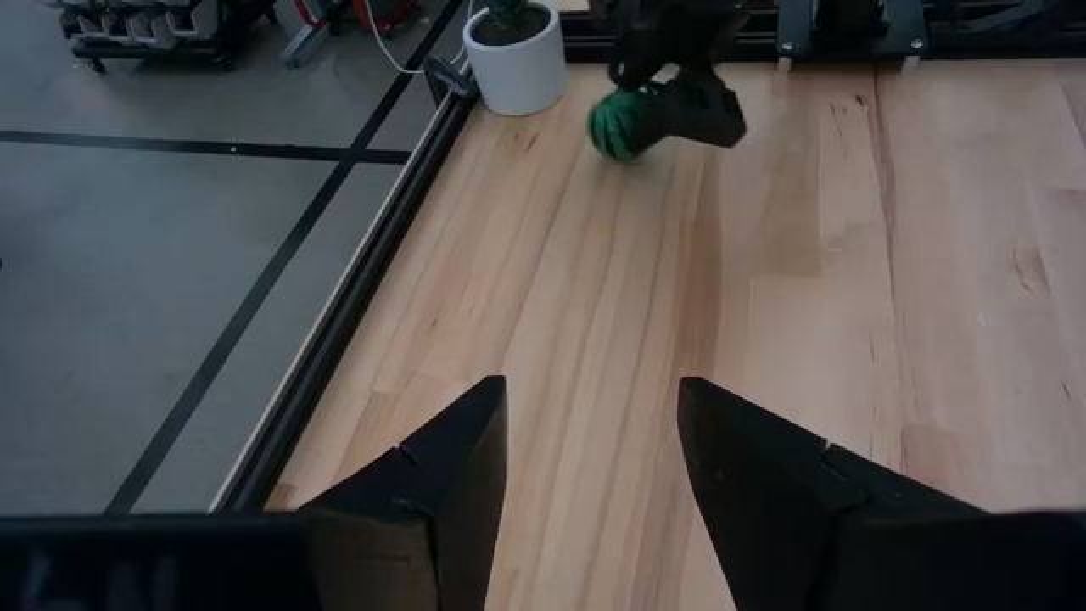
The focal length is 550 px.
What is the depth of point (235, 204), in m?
1.970
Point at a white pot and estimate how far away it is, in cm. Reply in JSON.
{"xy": [518, 68], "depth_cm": 51.9}
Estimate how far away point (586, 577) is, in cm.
30.8
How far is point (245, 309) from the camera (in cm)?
165.3
